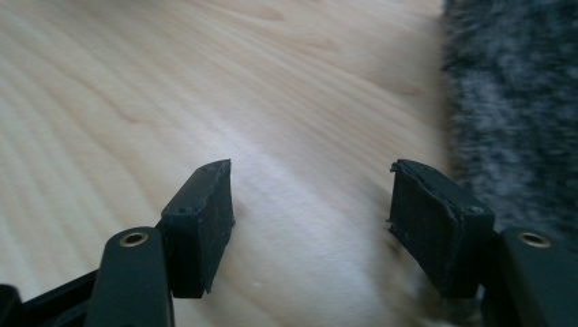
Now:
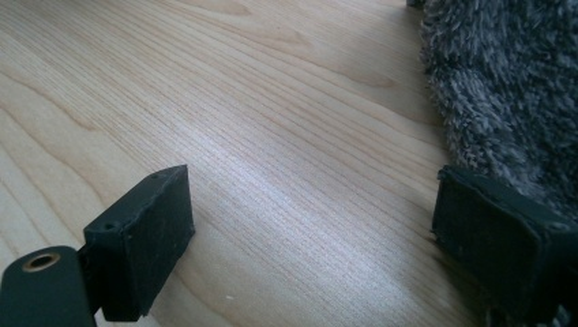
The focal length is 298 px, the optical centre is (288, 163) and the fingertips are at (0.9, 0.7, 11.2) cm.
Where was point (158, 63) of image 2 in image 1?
[196, 63]
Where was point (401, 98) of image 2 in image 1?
[426, 107]
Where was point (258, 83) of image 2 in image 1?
[289, 86]
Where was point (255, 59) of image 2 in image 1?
[287, 62]
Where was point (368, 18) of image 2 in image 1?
[397, 27]
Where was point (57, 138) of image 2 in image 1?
[104, 128]
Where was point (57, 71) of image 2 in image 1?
[104, 67]
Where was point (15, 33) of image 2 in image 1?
[67, 31]
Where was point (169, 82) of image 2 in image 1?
[206, 81]
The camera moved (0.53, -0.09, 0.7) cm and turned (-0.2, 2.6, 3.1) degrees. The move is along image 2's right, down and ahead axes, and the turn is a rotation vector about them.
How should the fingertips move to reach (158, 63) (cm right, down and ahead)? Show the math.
Match in image 1: (196, 63)
Lens distortion: small
Corrected for the turn = (196, 63) rotated by (0.2, -2.6, -3.1) degrees = (175, 66)
Disparity in x = 175 − 158 = 17 px
Pixels from centre = 175 − 288 = -113 px
Depth = (focal length × move right − pixels from centre × move ahead) / disparity = (298 × 0.53 − (-113) × 0.7) / 17 = (157.94 − (-79.1)) / 17 = 237.04 / 17 = 13.9 cm
Right of the camera = (x − centre x) × depth / focal length = (158 − 288) × 13.9 / 298 = -6.1 cm
Down from the camera = (y − centre y) × depth / focal length = (63 − 163) × 13.9 / 298 = -4.7 cm
From the fingertips = (right, down, depth) − fingertips = (-6.1, -4.7, 13.9) − (0.9, 0.7, 11.2) = (-7.0, -5.4, 2.7) cm
Between the fingers? no
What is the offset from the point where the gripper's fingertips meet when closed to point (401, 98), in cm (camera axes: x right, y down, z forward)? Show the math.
Match in image 1: (426, 107)
Lens distortion: small
Corrected for the turn = (426, 107) rotated by (0.2, -2.6, -3.1) degrees = (407, 100)
Disparity in x = 407 − 401 = 6 px, too small to triangulate
Depth ≈ 12.8 cm
Right of the camera = (x − centre x) × depth / focal length = (401 − 288) × 12.8 / 298 = 4.9 cm
Down from the camera = (y − centre y) × depth / focal length = (98 − 163) × 12.8 / 298 = -2.8 cm
From the fingertips = (right, down, depth) − fingertips = (4.9, -2.8, 12.8) − (0.9, 0.7, 11.2) = (4.0, -3.5, 1.6) cm
Between the fingers? no
